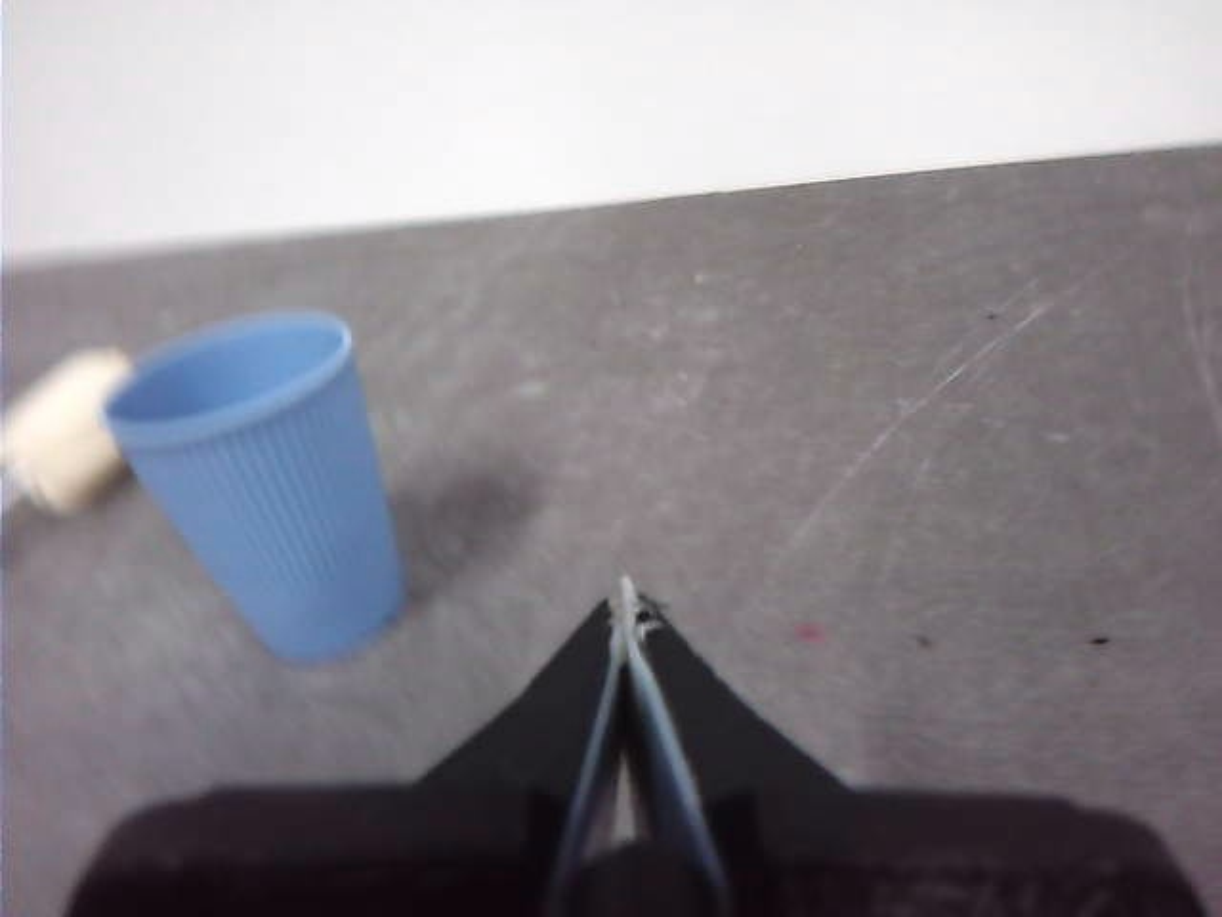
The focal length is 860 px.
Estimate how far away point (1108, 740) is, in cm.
24.3
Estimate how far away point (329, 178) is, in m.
0.757
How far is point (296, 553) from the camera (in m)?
0.292
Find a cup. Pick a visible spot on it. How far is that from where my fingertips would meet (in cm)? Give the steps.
Where the fingertips would meet: at (625, 622), depth ≈ 13.4 cm
Cup: at (262, 478), depth ≈ 27.2 cm
Ahead = object depth - fingertip depth = 27.2 - 13.4 = 13.8 cm
Right of the fingertips ≈ -11.4 cm
Down from the fingertips ≈ -1.9 cm
Straight-line distance = √(ahead² + right² + down²) = √(13.8² + (-11.4)² + (-1.9)²) = 18.0 cm
